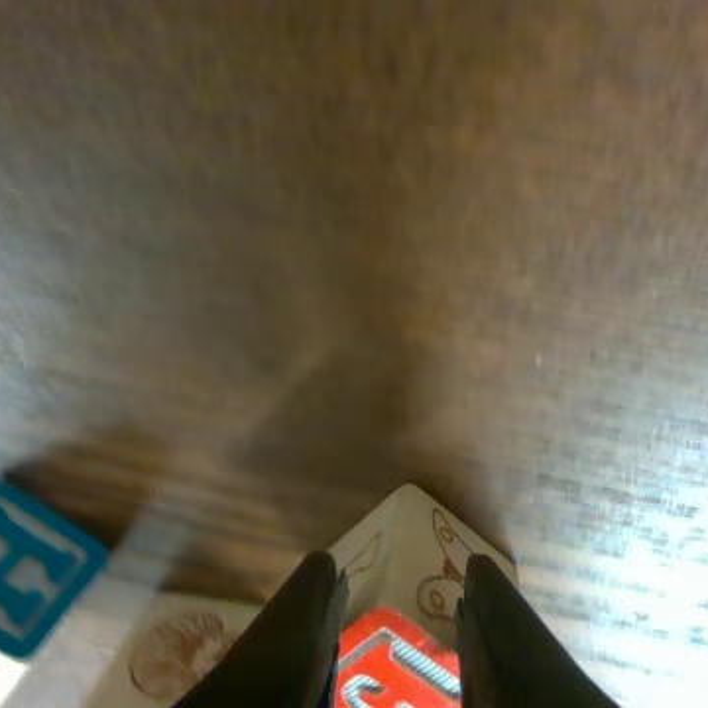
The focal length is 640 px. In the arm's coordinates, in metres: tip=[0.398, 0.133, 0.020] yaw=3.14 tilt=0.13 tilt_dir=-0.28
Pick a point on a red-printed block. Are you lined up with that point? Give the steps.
Red-printed block: at (398, 669)
Going straight down, the gripper lands at: (397, 568)
Error right in the picture ≈ 0.002 m
Error up in the picture ≈ -0.012 m
Picture right, in the arm's axes = (cos(yaw), sin(yaw)) = (cos(3.14), sin(3.14)) = (-1.000, 0.002)
Picture up, in the arm's axes = (-sin(yaw), cos(yaw)) = (-0.002, -1.000)
Move = error right × picture right + error up × picture up = 0.002 × (-1.000, 0.002) + (-0.012) × (-0.002, -1.000) = (-0.002, 0.012) m
Goal = tip + move = (0.398, 0.133) + (-0.002, 0.012) = (0.396, 0.145) m
Distance to move = √((-0.002)² + 0.012²) = 0.012 m
Lined up (within 0.02 m)? 0.012 < 0.02, so yes
